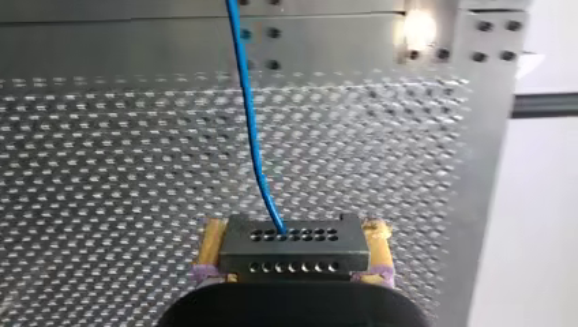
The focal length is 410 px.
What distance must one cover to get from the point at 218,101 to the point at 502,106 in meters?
0.308

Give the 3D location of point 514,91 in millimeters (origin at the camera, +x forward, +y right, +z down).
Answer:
(483, 263, -98)

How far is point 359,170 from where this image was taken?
47.0 cm

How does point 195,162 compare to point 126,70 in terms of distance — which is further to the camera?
point 195,162

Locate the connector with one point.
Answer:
(293, 248)

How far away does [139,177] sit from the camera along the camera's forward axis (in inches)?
17.93

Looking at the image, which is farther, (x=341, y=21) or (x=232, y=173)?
(x=232, y=173)

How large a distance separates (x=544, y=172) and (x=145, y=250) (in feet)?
1.641

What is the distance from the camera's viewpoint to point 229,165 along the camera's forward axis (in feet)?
1.498

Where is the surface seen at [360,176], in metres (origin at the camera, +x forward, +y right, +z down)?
(0.473, 0.081, 0.002)

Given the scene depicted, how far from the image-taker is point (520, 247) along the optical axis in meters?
0.554

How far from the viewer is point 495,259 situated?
558 millimetres

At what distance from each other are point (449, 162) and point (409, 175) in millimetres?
47

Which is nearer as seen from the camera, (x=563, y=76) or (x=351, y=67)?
(x=351, y=67)

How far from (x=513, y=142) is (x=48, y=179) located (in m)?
0.535

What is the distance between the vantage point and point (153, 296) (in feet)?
1.684

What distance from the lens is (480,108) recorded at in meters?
0.451

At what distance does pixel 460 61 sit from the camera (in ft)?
1.410
